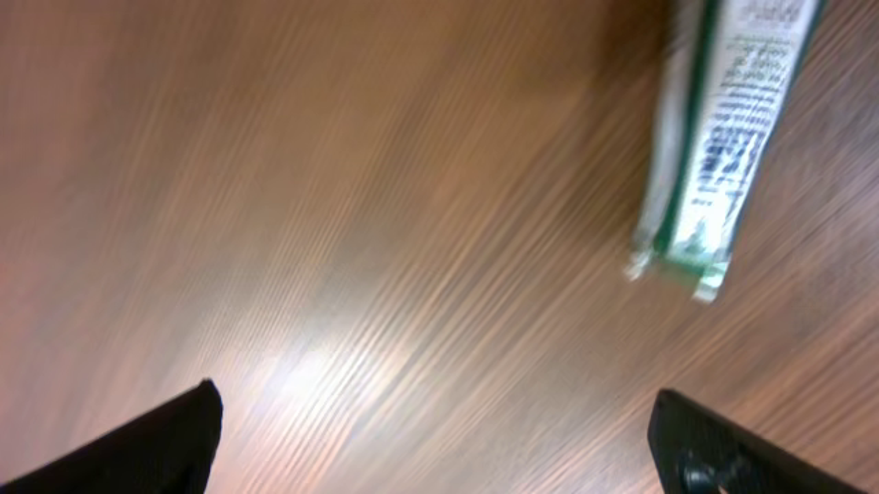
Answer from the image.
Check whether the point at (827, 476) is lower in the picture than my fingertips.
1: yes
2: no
1
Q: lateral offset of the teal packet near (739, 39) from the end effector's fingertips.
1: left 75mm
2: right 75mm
2
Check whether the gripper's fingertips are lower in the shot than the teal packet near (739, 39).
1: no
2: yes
2
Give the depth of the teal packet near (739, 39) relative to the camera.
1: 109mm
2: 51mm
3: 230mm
1
